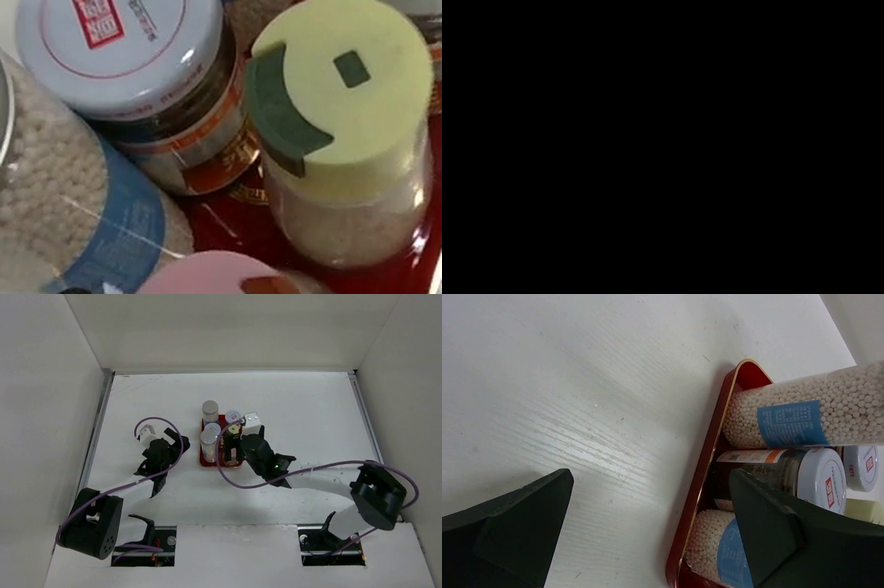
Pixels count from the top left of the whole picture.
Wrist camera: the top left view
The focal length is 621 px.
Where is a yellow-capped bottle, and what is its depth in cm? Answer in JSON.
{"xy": [342, 96], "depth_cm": 14.9}
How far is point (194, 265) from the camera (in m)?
0.141
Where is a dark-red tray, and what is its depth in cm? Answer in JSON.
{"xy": [420, 285], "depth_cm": 23.8}
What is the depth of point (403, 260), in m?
0.243
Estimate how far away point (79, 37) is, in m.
0.177
